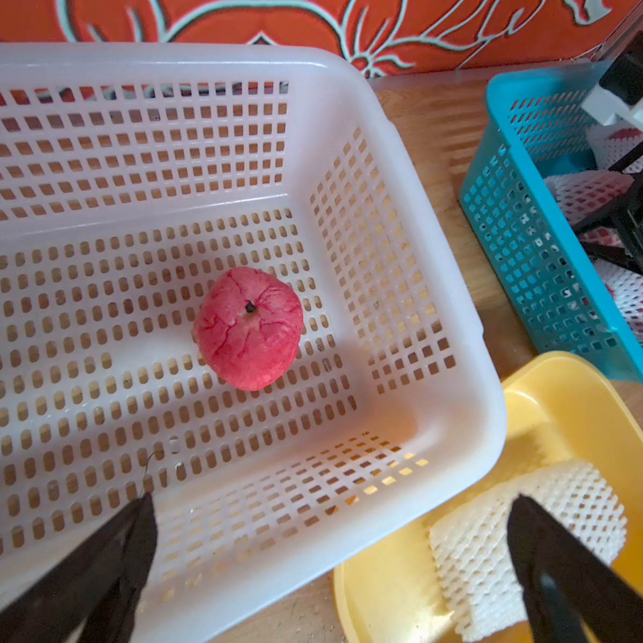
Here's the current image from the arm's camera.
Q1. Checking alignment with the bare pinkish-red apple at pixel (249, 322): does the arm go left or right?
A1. left

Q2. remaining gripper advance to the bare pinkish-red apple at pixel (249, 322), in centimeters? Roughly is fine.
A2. 12

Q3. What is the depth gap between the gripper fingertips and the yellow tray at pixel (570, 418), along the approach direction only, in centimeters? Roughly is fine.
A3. 17

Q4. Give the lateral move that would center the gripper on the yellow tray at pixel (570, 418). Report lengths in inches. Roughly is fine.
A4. 8 to the right

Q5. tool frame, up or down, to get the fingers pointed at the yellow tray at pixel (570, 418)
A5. down

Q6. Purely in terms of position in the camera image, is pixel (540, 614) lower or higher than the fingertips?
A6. lower

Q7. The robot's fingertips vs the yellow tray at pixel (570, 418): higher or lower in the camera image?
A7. lower

